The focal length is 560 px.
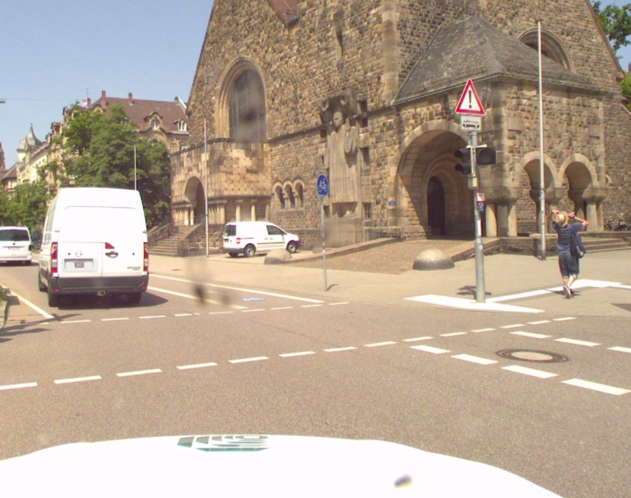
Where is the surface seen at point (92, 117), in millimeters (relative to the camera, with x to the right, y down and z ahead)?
(-20430, -11851, 47414)

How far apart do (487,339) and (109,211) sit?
708 cm

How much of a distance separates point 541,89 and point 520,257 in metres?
7.10

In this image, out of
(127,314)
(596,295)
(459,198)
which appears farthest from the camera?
(459,198)

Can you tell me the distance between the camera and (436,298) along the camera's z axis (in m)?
13.0

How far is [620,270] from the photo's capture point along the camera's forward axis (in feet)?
56.6

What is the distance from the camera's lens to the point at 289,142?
33.0m

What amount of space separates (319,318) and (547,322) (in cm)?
373

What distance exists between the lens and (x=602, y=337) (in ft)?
28.9

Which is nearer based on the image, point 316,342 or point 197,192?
point 316,342

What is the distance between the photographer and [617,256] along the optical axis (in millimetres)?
21599

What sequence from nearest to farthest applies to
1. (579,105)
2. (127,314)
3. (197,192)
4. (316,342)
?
(316,342), (127,314), (579,105), (197,192)

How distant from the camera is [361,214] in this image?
93.6 ft

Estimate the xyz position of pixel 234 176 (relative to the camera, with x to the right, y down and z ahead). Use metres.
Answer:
(-5.02, -4.35, 33.09)

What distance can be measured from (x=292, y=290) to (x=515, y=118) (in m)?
12.7

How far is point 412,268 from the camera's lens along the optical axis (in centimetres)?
1956

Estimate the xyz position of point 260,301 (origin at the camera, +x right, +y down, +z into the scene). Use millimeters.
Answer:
(-1350, 1173, 12766)

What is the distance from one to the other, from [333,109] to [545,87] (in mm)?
9995

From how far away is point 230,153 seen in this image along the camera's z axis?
3295 cm

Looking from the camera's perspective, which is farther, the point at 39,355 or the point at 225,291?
the point at 225,291

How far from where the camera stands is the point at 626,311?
11.5 metres

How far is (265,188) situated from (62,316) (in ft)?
82.4

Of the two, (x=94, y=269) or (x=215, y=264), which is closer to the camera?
(x=94, y=269)
